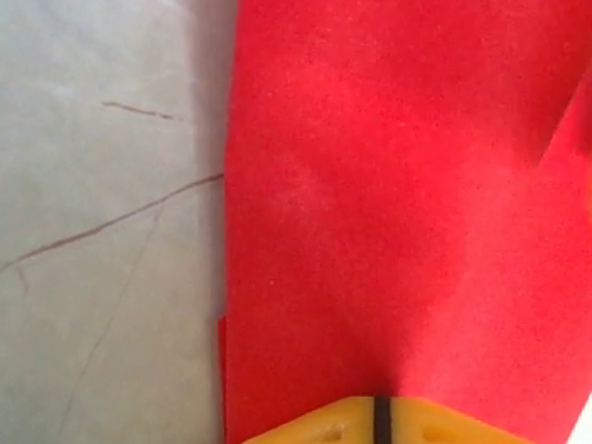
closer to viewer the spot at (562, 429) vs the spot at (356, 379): the spot at (356, 379)
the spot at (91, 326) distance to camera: 69 millimeters
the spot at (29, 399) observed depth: 67 millimeters
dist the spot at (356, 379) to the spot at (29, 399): 40 millimeters
